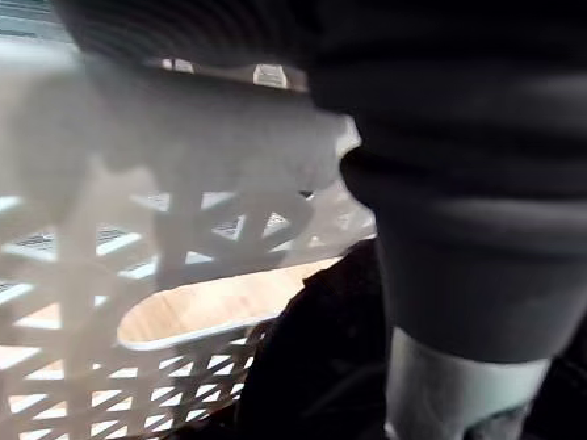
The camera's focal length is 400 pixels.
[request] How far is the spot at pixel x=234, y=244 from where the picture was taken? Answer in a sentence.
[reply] I'd estimate 0.115 m.
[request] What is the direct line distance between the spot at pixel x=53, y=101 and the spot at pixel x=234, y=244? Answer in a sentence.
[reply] My estimate is 0.057 m.
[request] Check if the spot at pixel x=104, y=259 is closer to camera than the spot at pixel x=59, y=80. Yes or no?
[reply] No
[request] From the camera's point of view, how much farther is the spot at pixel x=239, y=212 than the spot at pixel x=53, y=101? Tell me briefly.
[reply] Looks like 0.036 m.
